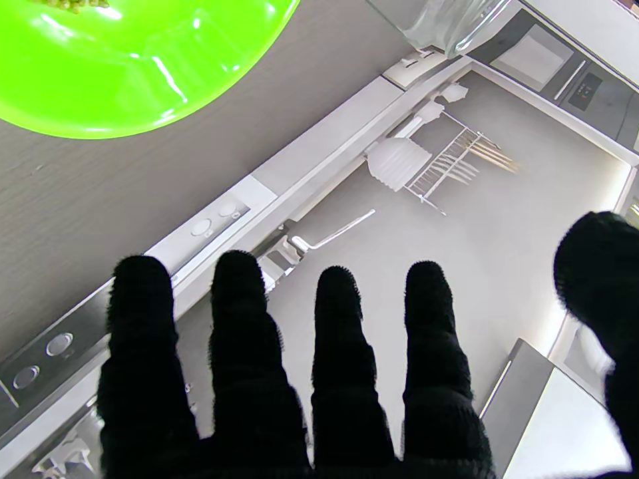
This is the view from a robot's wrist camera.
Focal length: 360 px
<question>Depth to the green bowl located at <91, 67>, please. In centimeters, please. Roughly is fine.</question>
<answer>about 18 centimetres</answer>
<question>Depth to the spot at pixel <51, 271>, please. In centimeters, please. Roughly is fine.</question>
<answer>about 35 centimetres</answer>
<question>Depth to the spot at pixel <386, 223>, please. In centimeters, please. Roughly is fine.</question>
<answer>about 53 centimetres</answer>
<question>Depth to the spot at pixel <349, 106>, please. In centimeters, please. Roughly is fine.</question>
<answer>about 62 centimetres</answer>
<question>Depth to the spot at pixel <295, 275>, please. In centimeters, please. Roughly is fine.</question>
<answer>about 48 centimetres</answer>
<question>Depth to the spot at pixel <313, 176>, please. In centimeters, please. Roughly is fine.</question>
<answer>about 56 centimetres</answer>
<question>If I drew a straight line from the spot at pixel <190, 48> to the green bowl located at <91, 67>, how long would it be in centimeters? Roughly is fine.</question>
<answer>about 6 centimetres</answer>
<question>Need to know the nearer one: the spot at pixel <567, 406> or the spot at pixel <190, 48>.</question>
<answer>the spot at pixel <190, 48></answer>
